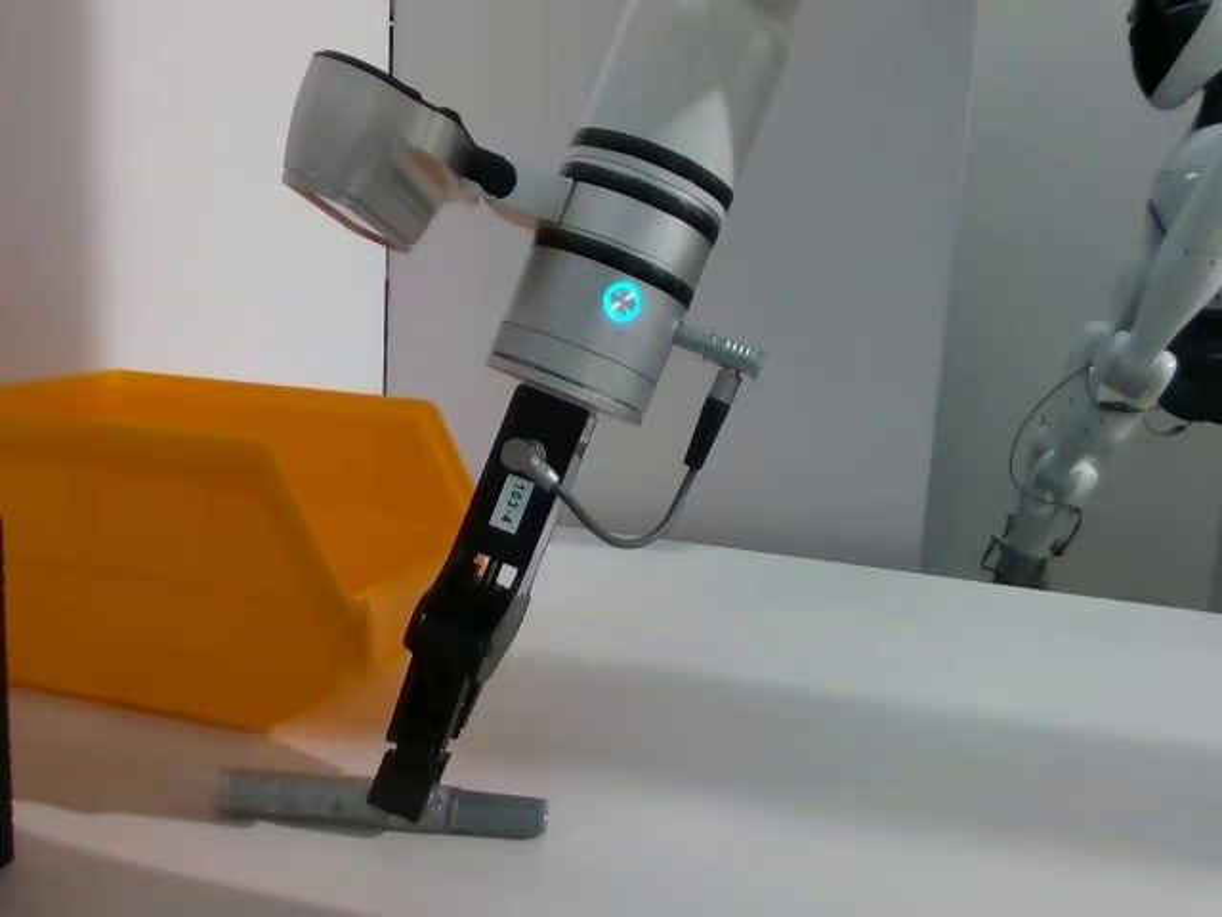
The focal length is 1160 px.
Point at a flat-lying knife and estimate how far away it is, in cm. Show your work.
Location: (489, 814)
Opposite edges: (216, 793), (546, 816)
Size in the image = sqrt((546 - 216)^2 + (816 - 793)^2) = 331 px
Physical size ≈ 11.3 cm
Depth = focal length * physical size / size in the image = 1160 * 11.3 / 331 = 39.6 cm
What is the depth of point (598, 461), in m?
0.844
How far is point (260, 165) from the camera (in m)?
0.706
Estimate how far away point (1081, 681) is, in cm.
56.4
